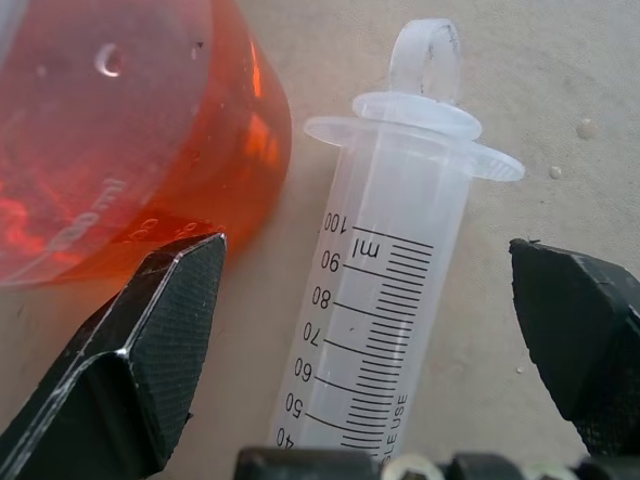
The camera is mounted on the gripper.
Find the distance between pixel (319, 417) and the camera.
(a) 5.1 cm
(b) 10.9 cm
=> b
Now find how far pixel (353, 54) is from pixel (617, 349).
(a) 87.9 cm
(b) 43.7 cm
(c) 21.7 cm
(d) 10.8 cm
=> d
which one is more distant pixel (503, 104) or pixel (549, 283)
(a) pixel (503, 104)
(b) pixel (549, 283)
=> a
